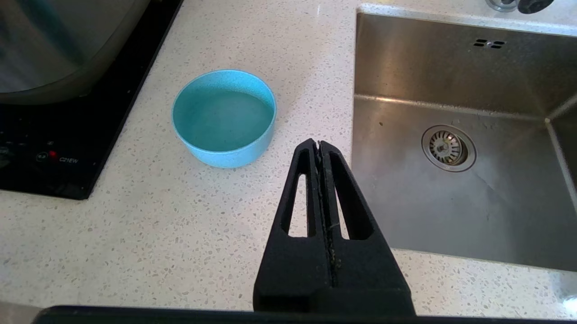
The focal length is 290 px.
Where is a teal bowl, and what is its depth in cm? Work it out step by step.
Location: (224, 118)
Edge pixels: (216, 167), (230, 69)
Apparent size = sqrt((230 - 216)**2 + (167 - 69)**2) = 99 px
Real size ~ 12.4 cm
Depth = focal length * real size / apparent size = 290 * 12.4 / 99 = 36.3 cm
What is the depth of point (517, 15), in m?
0.419
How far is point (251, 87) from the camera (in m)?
0.377
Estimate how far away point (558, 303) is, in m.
0.303
